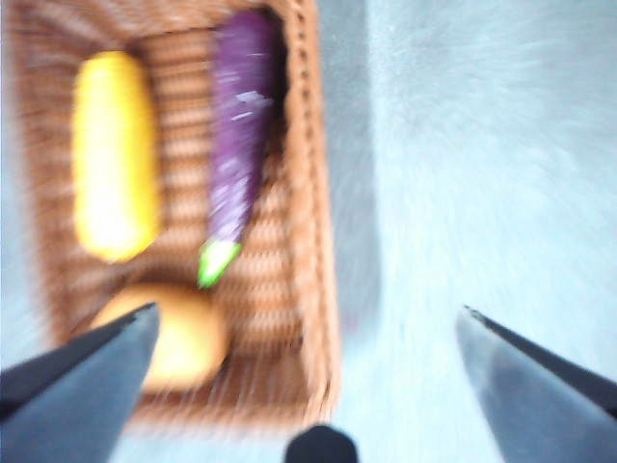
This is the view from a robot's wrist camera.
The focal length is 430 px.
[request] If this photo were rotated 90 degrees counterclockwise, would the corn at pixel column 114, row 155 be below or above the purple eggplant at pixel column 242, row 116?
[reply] below
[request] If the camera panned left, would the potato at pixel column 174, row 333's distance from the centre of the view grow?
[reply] no
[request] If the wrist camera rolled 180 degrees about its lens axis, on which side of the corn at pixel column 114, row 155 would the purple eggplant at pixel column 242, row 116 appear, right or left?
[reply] left
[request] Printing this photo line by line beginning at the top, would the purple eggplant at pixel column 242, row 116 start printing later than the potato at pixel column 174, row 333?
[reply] no
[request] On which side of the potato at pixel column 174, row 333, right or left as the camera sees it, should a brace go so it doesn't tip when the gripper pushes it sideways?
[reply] left
